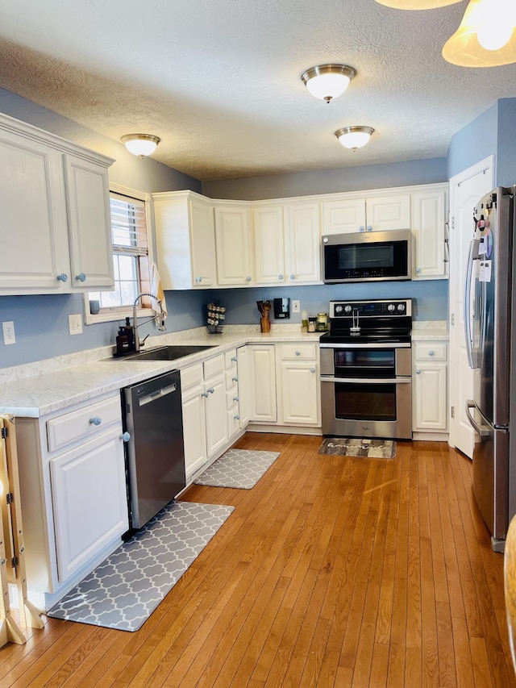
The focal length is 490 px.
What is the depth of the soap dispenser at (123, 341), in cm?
346.5
